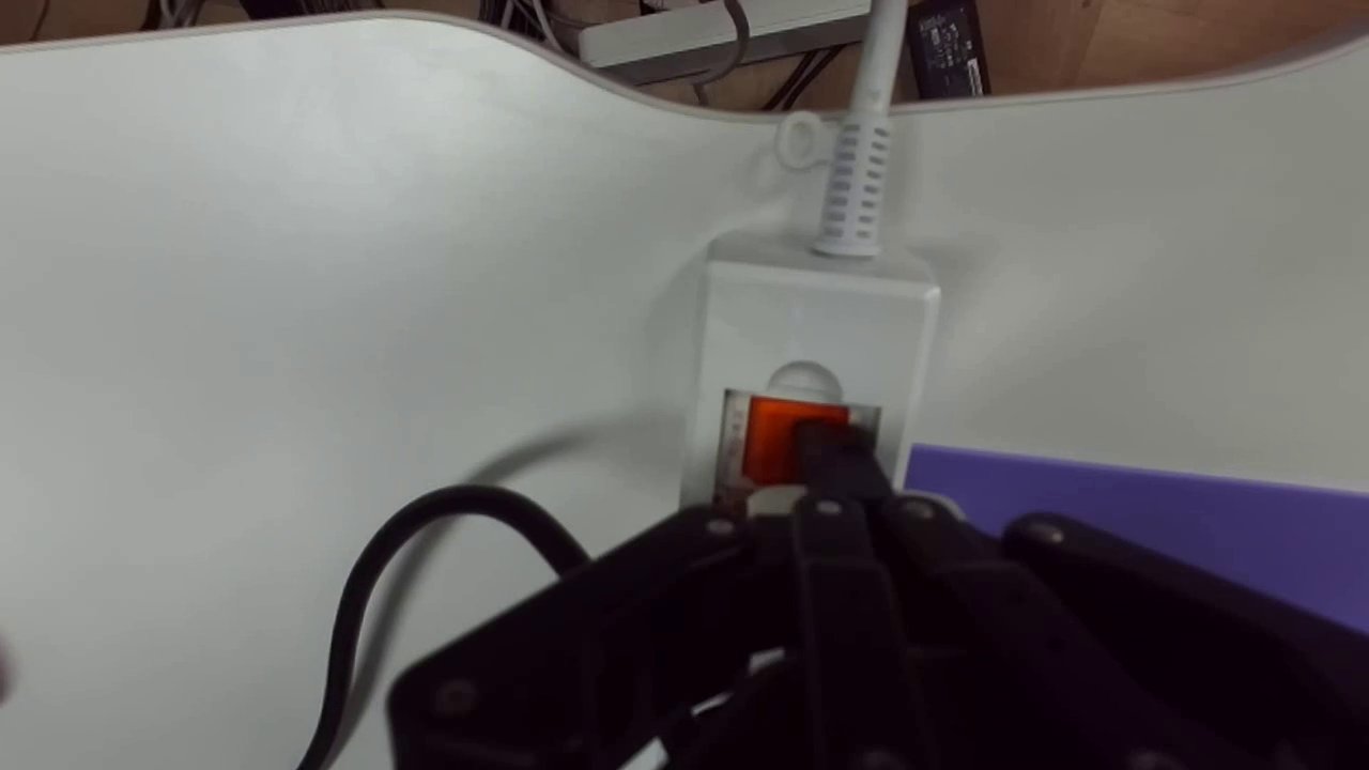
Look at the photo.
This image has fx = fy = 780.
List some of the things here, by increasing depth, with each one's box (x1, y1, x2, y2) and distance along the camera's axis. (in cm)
1. white switch box: [681, 233, 940, 505], 15.8 cm
2. purple mat: [906, 445, 1369, 632], 20.9 cm
3. black power adapter: [905, 0, 990, 99], 81.4 cm

